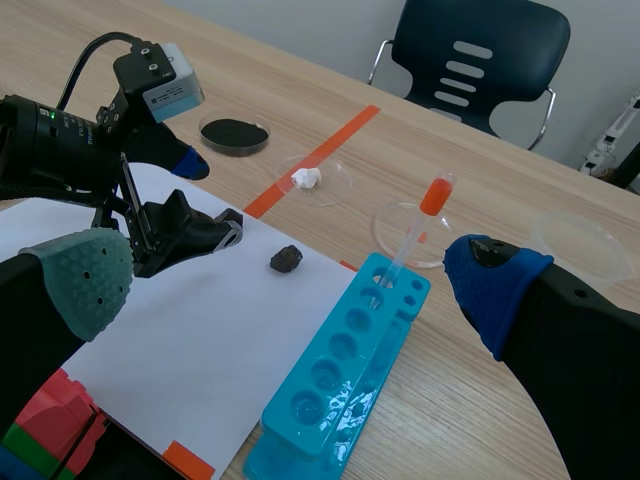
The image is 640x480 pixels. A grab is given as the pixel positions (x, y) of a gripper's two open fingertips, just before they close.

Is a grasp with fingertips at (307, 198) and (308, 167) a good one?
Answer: Yes

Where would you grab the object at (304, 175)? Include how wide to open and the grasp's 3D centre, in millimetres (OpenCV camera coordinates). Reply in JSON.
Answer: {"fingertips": [[305, 165], [307, 200]], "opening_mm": 65, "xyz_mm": [-23, -64, 451]}

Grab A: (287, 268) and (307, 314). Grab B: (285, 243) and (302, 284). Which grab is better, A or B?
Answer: B

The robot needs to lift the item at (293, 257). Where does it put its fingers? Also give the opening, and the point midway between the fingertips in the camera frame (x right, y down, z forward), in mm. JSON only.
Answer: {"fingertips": [[276, 240], [295, 291]], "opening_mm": 62, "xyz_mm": [-37, 25, 361]}

